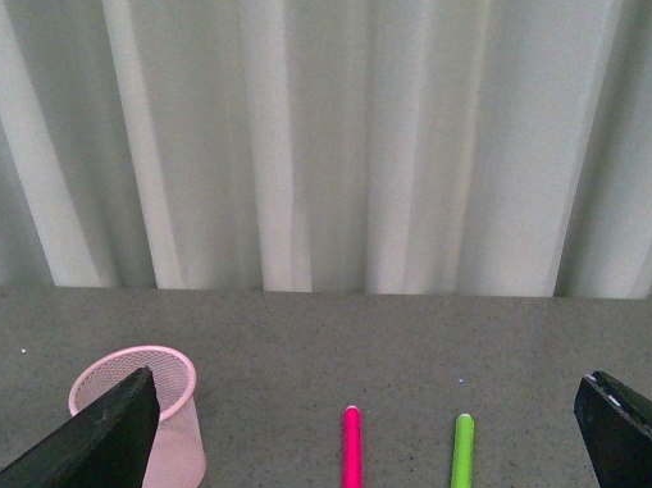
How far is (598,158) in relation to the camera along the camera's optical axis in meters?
0.613

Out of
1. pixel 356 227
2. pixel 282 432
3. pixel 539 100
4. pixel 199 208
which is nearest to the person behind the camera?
pixel 282 432

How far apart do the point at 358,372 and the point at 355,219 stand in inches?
8.81

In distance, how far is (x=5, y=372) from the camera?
53.1 cm

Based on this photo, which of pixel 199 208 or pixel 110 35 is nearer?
pixel 110 35

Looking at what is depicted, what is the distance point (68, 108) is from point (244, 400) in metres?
0.393

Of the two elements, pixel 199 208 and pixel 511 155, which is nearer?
pixel 511 155

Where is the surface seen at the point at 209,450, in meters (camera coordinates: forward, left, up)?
(0.435, 0.102, -0.181)

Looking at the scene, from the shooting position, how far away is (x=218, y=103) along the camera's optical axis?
60.7cm

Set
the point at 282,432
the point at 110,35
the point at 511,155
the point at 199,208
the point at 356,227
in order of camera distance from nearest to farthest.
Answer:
1. the point at 282,432
2. the point at 110,35
3. the point at 511,155
4. the point at 199,208
5. the point at 356,227

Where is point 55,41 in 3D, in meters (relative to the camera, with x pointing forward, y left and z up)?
(0.561, 0.296, 0.222)

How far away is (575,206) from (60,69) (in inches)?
24.98

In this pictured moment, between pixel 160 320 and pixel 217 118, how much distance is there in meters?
0.253

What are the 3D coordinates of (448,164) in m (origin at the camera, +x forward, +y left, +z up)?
(0.623, -0.148, 0.095)

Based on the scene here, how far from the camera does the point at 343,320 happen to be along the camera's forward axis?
610 millimetres

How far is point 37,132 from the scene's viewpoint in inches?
22.74

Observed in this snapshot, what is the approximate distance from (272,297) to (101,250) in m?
0.239

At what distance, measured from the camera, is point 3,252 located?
2.295 feet

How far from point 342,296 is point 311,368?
147 millimetres

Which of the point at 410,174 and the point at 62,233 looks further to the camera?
the point at 62,233

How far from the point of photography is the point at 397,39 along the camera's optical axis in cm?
54.3

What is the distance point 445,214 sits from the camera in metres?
0.655

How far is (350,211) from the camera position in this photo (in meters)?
0.671
